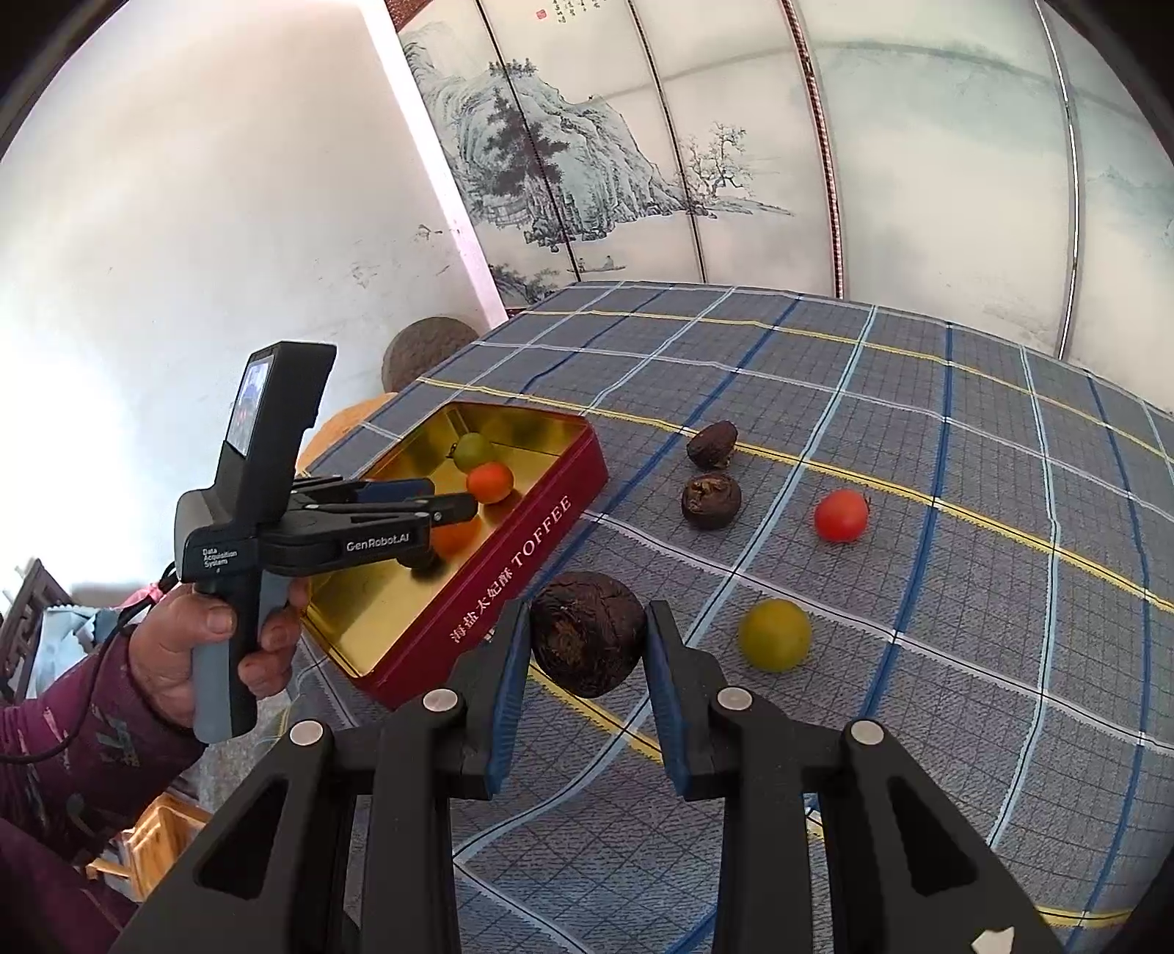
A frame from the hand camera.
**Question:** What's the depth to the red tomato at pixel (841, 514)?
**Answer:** roughly 23.0 centimeters

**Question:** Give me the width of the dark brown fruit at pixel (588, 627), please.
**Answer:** roughly 3.2 centimeters

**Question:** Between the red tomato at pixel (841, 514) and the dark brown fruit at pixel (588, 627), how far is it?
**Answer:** roughly 19.1 centimeters

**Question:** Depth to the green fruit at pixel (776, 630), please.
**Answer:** roughly 18.9 centimeters

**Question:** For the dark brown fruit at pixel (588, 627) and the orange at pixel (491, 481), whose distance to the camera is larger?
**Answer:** the orange

